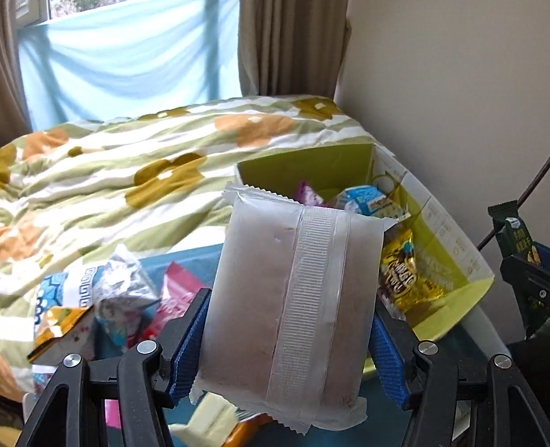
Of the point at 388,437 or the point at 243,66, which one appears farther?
the point at 243,66

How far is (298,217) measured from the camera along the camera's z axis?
103 mm

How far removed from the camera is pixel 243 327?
8.9 cm

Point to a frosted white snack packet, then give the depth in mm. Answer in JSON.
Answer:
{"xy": [289, 308], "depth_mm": 90}

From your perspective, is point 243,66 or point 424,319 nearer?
point 424,319

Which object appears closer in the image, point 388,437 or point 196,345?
point 196,345

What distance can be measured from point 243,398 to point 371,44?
1.332m

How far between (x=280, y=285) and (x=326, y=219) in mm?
30

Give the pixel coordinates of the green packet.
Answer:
(516, 233)

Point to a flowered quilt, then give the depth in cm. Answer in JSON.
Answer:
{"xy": [111, 175], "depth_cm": 76.3}

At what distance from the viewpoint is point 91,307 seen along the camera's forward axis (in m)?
0.257

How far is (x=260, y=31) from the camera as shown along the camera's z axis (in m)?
1.040

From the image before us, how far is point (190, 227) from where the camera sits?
2.134 ft

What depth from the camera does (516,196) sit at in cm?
55.2

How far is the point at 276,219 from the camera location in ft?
0.335

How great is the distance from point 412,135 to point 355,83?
459 millimetres

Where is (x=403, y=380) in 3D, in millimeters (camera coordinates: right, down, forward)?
(37, 46, 64)

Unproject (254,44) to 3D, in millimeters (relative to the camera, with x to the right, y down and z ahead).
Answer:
(-104, -830, 1078)

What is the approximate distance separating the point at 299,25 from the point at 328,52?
0.686ft

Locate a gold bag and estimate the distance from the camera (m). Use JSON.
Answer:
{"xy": [404, 277], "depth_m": 0.320}

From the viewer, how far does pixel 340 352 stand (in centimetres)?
8.4
